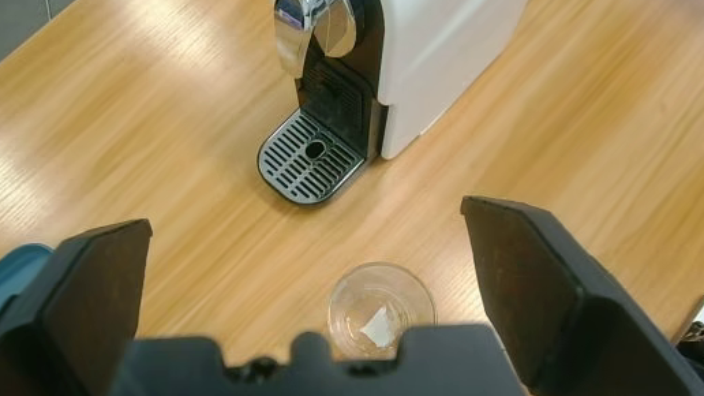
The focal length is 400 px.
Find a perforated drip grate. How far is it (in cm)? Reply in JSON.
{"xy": [306, 161], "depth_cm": 36.8}
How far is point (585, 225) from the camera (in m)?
0.354
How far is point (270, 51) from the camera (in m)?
0.435
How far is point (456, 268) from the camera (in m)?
0.355
